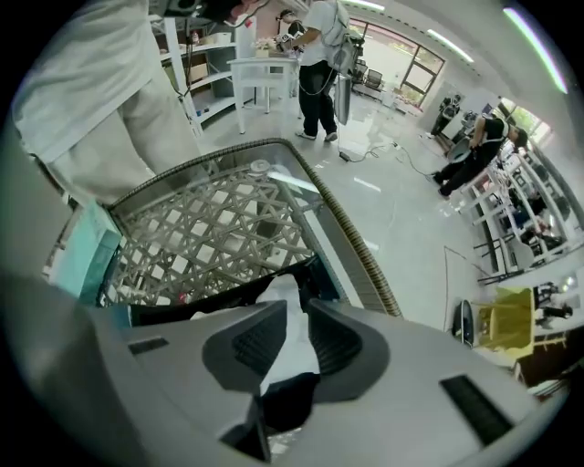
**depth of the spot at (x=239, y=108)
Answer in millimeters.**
The camera is 1076 millimeters from the spot at (x=239, y=108).

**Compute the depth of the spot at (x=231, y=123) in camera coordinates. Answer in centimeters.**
The camera is 138.1 centimeters from the spot at (x=231, y=123).

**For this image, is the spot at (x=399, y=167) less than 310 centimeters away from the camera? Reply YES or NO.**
YES

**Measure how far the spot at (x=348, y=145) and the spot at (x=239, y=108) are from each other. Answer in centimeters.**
125.9 centimeters

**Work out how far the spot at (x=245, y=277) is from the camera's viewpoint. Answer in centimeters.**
Looks like 15.4 centimeters.

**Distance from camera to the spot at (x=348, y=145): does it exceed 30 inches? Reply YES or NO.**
YES

